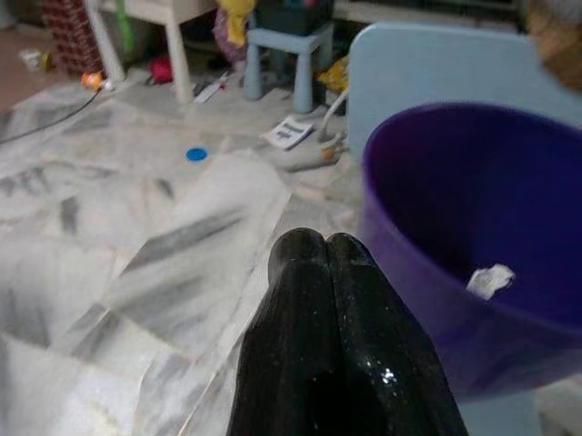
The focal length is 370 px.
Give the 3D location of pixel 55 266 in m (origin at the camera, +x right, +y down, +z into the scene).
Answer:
(-0.613, 0.130, 0.946)

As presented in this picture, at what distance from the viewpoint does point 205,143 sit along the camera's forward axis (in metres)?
1.35

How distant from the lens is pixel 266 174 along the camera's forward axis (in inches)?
48.73

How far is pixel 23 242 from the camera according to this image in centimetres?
99.3

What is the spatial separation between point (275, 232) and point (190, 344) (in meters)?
0.38

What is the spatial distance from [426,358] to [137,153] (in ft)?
4.51

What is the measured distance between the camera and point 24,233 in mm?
1015

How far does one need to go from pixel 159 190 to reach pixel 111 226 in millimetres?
186

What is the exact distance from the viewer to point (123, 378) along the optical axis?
769mm

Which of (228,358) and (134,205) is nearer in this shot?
(228,358)

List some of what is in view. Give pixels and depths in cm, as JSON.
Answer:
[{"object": "white scrap", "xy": [489, 279], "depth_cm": 39.8}]

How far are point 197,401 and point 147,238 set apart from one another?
1.548 feet

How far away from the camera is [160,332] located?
2.753ft

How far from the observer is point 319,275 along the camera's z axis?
7.0 centimetres

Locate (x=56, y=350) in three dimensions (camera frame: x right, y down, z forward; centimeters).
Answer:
(-52.0, 29.4, 80.6)

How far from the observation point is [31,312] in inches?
33.87

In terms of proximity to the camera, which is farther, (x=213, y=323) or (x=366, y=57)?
(x=213, y=323)

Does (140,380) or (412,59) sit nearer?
(412,59)
